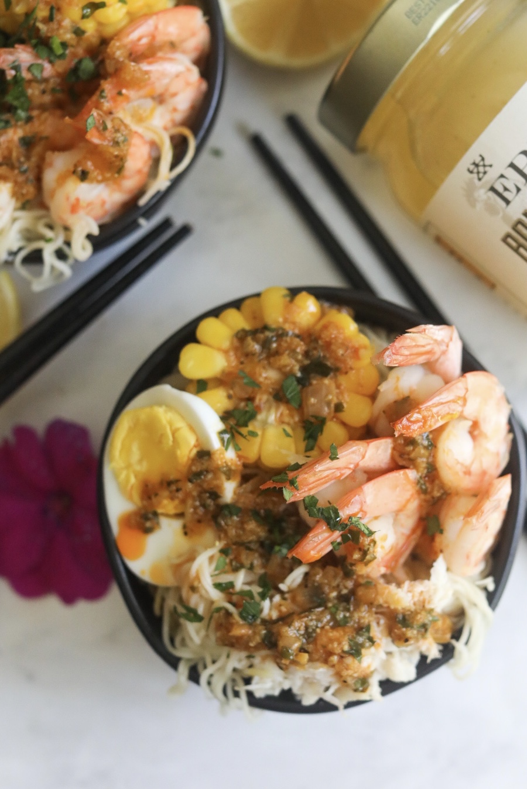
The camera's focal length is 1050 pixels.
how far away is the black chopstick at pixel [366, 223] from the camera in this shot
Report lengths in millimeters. 356 mm
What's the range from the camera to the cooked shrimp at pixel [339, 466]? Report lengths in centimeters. 26.6 cm
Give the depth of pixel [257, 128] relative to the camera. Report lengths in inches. 14.4 in
